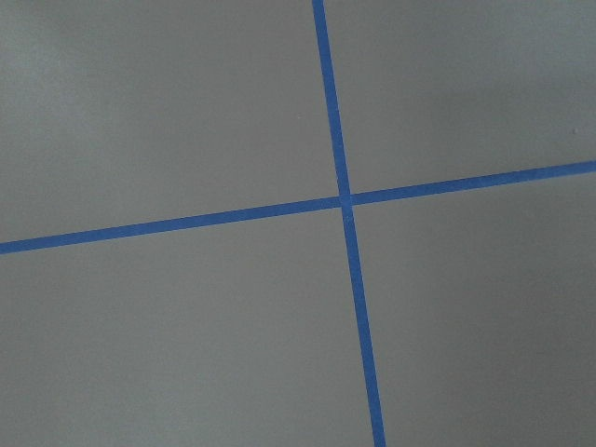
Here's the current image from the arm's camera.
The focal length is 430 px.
distance camera to point column 430, row 363:
375mm
depth reading for point column 276, row 18:
386mm
measured depth of point column 576, row 60:
376mm
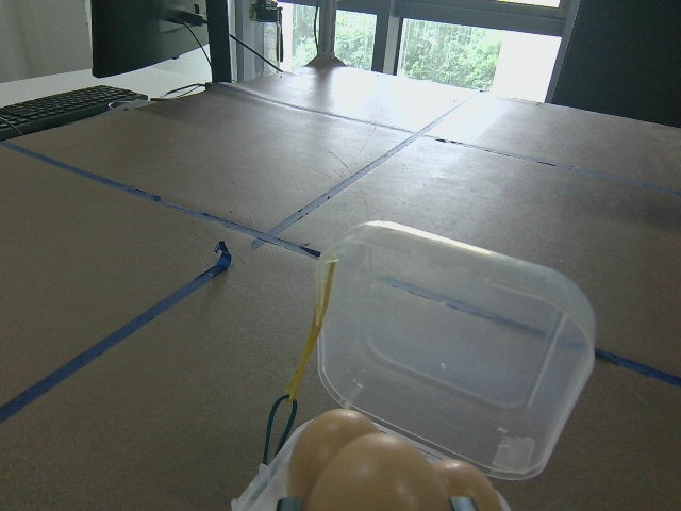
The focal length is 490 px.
distance camera to point column 219, row 447:
258mm
depth reading for point column 215, row 361:
313mm
measured depth of point column 324, row 402:
290mm
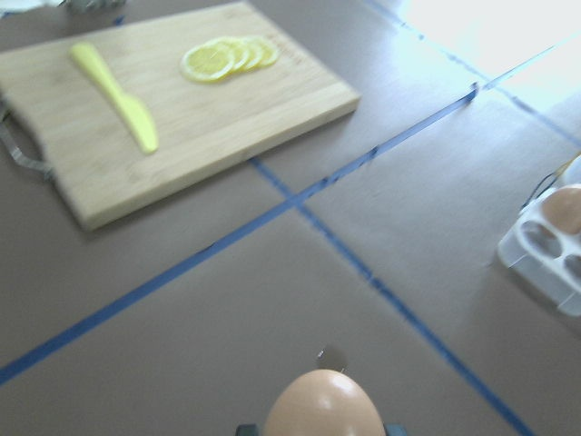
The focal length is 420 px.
distance camera to point column 519, row 46:
726mm
depth reading for point column 260, row 241:
370mm
measured depth of point column 78, row 228:
342mm
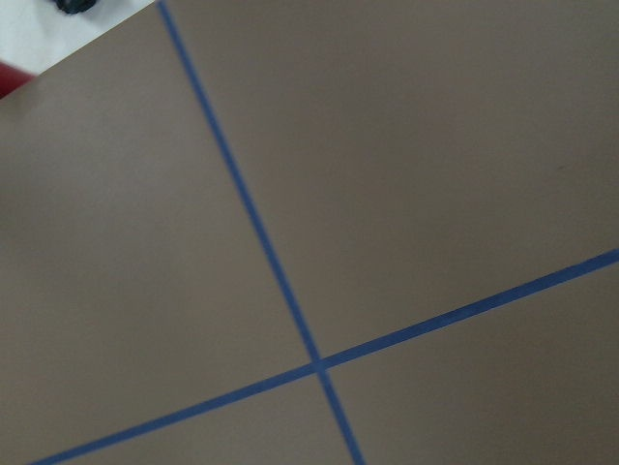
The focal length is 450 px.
distance camera to point column 287, row 320:
417mm
depth reading for point column 258, row 439:
422mm
measured depth of point column 465, row 184:
382mm
